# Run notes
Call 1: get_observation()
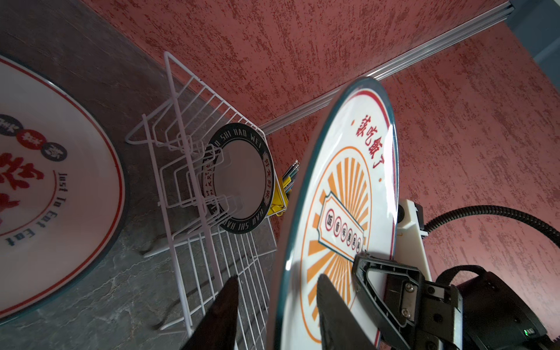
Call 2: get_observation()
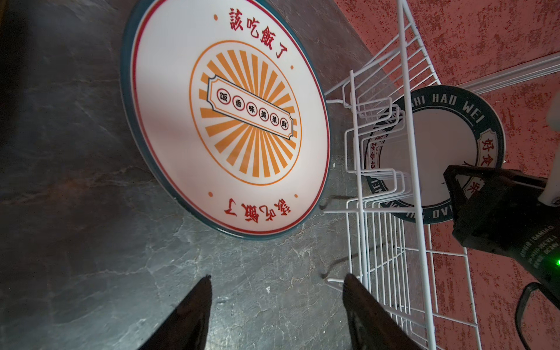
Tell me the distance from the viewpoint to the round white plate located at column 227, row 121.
Roughly 163 mm from the viewpoint.
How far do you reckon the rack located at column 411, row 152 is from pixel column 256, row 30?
Somewhere around 176 mm.
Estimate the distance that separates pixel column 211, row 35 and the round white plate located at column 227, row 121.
Straight line: 65 mm.
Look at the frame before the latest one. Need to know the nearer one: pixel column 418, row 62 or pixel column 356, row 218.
Pretty sure it's pixel column 356, row 218.
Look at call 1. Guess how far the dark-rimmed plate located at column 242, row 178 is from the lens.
349 mm.
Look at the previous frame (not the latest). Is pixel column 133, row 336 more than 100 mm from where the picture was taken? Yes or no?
Yes.
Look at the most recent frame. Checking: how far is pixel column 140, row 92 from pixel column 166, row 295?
roughly 121 mm
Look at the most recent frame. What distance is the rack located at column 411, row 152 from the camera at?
The camera is 168 mm from the rack located at column 411, row 152.
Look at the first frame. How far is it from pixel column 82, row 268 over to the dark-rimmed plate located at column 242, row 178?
Somewhere around 219 mm.
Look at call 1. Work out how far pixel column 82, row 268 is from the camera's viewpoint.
Roughly 171 mm from the viewpoint.
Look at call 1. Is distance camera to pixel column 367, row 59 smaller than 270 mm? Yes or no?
No.
